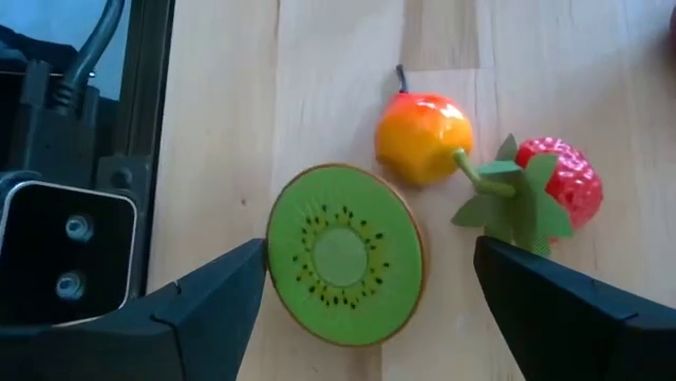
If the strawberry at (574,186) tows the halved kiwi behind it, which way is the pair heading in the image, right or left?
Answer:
Right.
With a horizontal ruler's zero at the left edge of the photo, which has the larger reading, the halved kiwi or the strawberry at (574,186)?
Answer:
The strawberry.
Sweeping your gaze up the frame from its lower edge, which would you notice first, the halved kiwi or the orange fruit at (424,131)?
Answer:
The halved kiwi.
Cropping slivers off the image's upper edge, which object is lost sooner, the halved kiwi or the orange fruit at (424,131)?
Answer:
The orange fruit.
